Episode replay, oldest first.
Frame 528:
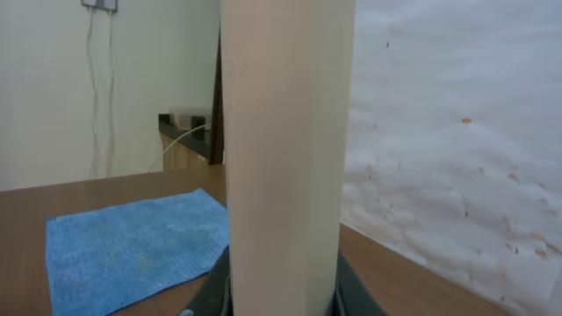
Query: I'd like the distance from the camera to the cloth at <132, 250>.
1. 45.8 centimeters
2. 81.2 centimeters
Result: 1.
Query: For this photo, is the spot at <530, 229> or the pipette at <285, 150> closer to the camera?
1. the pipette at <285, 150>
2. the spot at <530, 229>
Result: 1.
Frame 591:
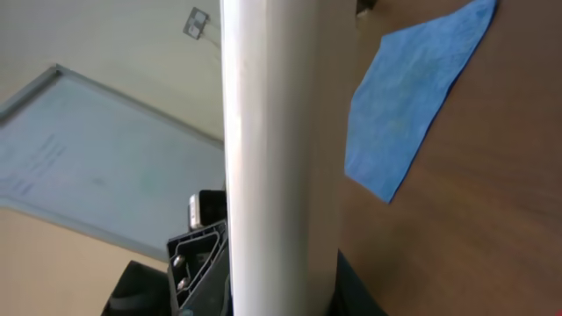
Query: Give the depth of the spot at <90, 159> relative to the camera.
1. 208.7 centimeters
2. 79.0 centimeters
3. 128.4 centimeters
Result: 3.
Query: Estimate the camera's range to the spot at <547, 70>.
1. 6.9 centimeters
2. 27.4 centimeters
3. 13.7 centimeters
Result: 2.
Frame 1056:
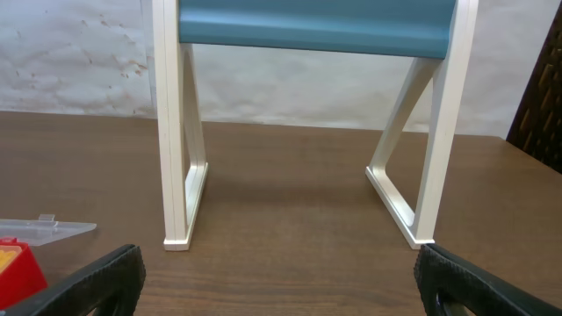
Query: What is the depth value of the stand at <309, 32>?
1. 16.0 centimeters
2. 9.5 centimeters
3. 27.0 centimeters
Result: 3.
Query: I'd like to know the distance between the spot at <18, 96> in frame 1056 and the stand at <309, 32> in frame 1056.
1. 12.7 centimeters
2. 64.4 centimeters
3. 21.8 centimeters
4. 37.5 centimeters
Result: 2.
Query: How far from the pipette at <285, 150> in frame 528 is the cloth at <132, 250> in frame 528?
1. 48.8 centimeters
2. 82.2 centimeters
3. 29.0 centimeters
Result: 1.
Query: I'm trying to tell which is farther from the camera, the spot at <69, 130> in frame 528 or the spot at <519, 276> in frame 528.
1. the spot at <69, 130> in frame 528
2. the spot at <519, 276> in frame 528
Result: 1.
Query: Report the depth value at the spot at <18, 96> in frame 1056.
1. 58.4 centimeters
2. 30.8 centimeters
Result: 1.
